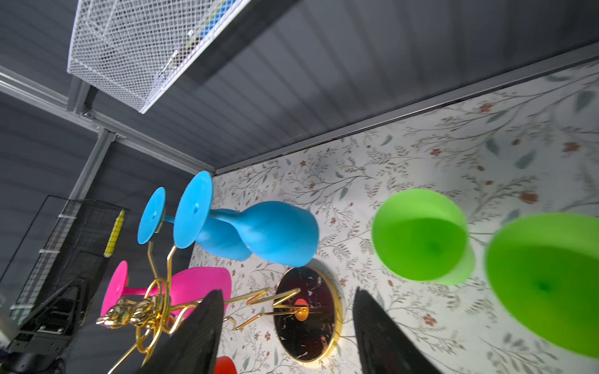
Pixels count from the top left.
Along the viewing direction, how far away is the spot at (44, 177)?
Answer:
approx. 23.1 inches
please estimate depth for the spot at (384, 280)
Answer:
approx. 13.8 inches
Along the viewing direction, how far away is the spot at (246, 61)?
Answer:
approx. 16.1 inches
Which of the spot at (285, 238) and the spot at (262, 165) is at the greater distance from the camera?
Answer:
the spot at (262, 165)
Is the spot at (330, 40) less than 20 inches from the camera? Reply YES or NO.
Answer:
YES
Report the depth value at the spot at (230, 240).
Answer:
approx. 13.6 inches
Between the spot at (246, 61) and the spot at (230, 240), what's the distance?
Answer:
approx. 12.5 inches
